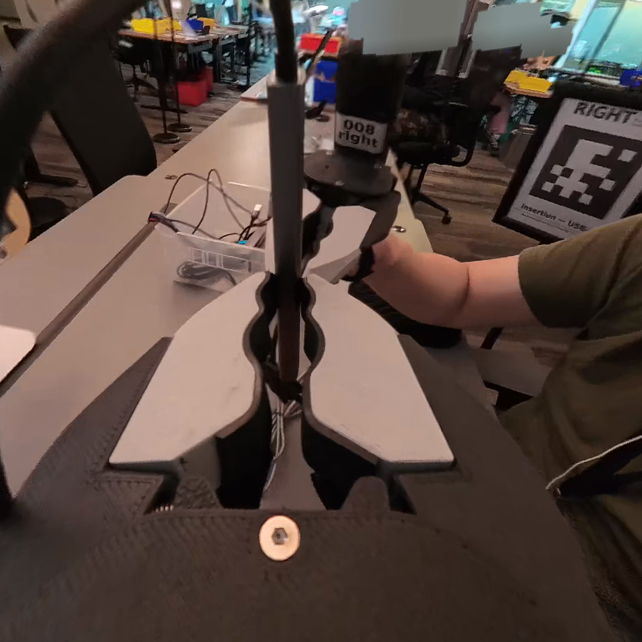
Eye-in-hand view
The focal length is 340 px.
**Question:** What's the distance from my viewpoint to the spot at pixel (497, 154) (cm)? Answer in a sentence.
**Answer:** It's 421.9 centimetres away.

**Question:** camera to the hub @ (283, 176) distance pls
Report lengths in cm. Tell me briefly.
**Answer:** Estimated at 9.7 centimetres.

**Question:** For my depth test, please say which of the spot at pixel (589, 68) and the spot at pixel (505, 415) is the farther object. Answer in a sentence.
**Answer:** I'd go with the spot at pixel (589, 68).

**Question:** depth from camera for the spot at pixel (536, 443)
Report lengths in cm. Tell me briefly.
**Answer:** 46.6 centimetres.

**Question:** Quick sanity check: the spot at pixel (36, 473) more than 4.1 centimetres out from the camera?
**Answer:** yes

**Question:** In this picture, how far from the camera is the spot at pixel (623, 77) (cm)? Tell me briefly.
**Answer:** About 456.6 centimetres.

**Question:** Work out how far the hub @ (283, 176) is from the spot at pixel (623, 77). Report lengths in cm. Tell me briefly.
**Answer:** 667.4 centimetres or so.

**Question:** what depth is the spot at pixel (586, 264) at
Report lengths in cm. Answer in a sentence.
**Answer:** I'd say 41.1 centimetres.

